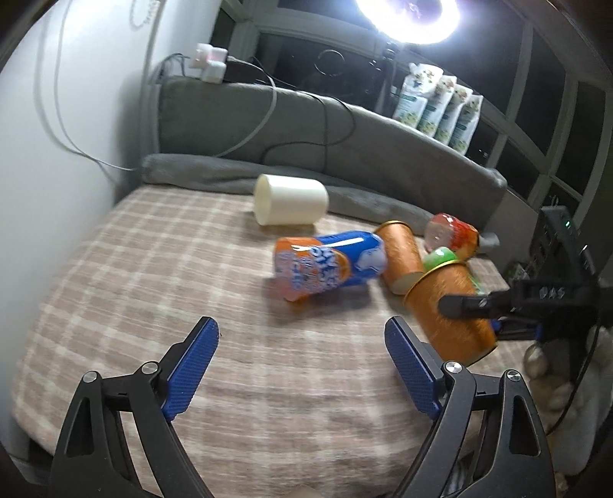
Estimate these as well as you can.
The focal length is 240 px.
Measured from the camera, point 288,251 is 0.227m away.
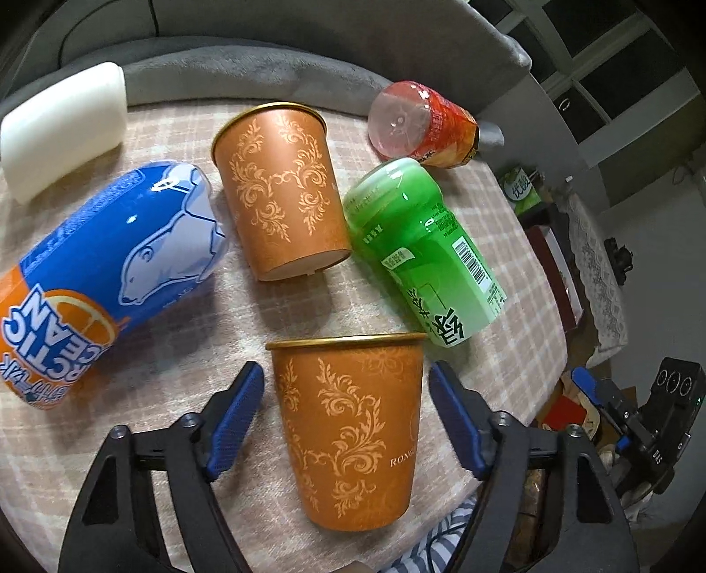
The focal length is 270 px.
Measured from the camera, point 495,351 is 0.225m away.
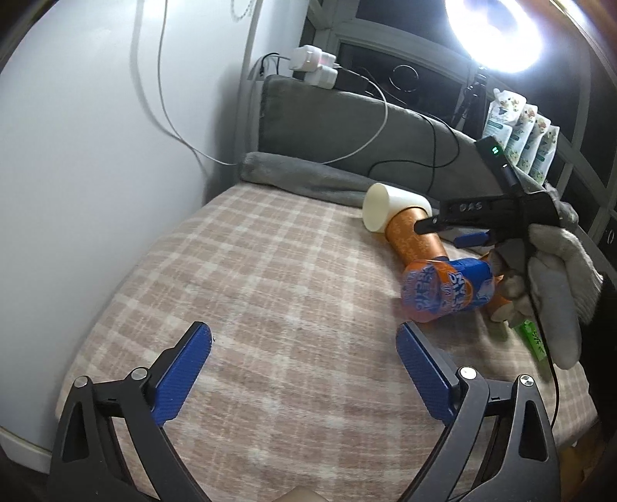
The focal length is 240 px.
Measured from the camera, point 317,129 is 0.390m away.
